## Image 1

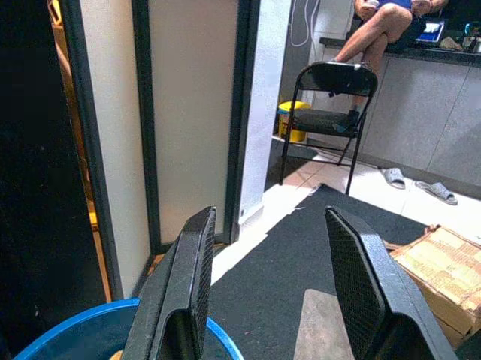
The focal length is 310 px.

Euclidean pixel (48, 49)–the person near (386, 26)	1.65m
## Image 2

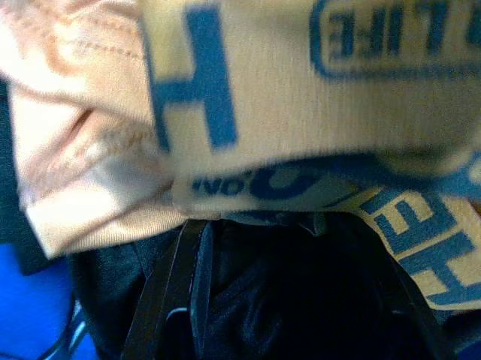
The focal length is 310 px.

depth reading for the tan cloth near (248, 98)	0.06m
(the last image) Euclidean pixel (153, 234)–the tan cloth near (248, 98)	0.05m
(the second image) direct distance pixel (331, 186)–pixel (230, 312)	0.06m
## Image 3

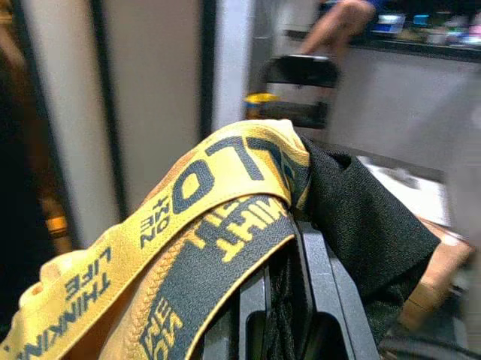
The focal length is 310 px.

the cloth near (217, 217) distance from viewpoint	0.08m
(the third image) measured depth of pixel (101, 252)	0.10m
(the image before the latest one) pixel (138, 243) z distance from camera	0.10m
